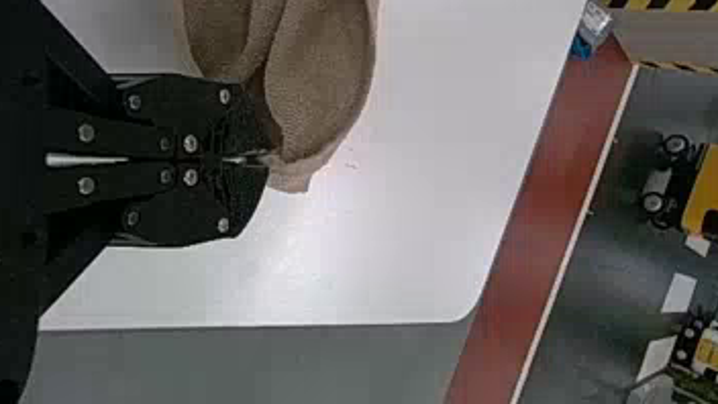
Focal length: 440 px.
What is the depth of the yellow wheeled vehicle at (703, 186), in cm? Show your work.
Real size: about 74.2 cm
Endpoints: (689, 234), (715, 146)
Size in the image = sqrt((715 - 689)^2 + (234 - 146)^2) = 92 px
Distance = focal length * real size / size in the image = 440 * 74.2 / 92 = 354.9 cm
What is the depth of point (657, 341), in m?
6.075
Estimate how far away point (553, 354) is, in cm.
319.3
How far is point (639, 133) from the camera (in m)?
3.345
